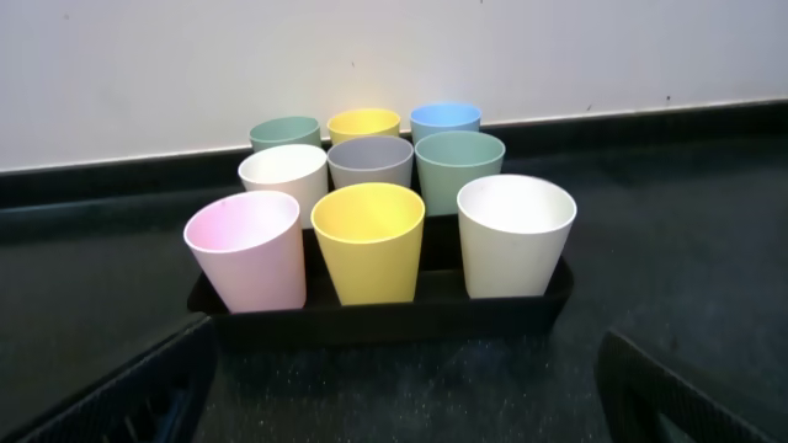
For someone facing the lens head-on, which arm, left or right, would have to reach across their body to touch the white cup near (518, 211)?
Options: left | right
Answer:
right
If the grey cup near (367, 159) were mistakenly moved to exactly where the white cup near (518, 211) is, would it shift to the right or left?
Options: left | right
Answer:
right
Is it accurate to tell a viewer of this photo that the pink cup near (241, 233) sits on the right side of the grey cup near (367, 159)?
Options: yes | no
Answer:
no
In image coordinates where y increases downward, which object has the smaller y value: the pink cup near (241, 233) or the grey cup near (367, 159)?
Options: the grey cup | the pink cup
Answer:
the grey cup
